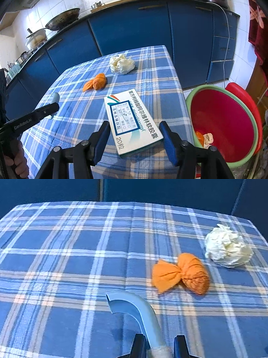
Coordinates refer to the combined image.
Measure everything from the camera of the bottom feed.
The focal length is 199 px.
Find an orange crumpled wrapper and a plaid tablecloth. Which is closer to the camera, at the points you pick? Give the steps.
Orange crumpled wrapper: at (182, 276), depth ≈ 22.7 cm
Plaid tablecloth: at (37, 294), depth ≈ 19.2 cm
Compare the depths: 19.2 < 22.7
Closer to the camera: plaid tablecloth
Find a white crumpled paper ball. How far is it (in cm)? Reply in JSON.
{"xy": [227, 246], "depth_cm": 25.2}
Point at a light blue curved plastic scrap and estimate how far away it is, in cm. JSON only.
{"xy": [139, 316], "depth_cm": 13.6}
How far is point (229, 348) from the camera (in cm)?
18.7
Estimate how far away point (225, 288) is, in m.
0.246
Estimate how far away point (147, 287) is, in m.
0.226
